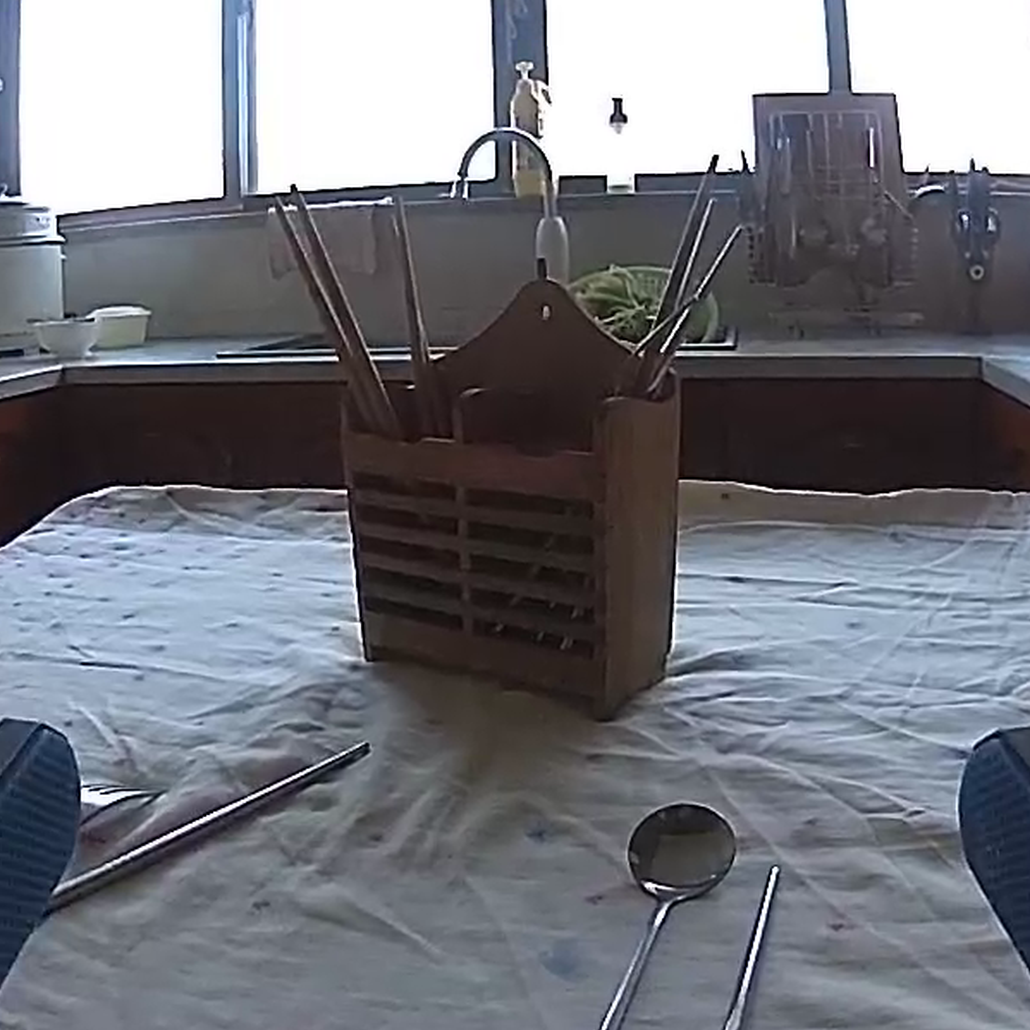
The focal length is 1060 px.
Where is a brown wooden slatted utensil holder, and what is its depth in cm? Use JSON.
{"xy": [523, 564], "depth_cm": 46.8}
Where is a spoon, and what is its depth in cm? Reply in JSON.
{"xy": [685, 845], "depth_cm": 32.0}
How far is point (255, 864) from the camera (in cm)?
33.3
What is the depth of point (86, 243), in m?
2.301
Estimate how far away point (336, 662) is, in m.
0.517
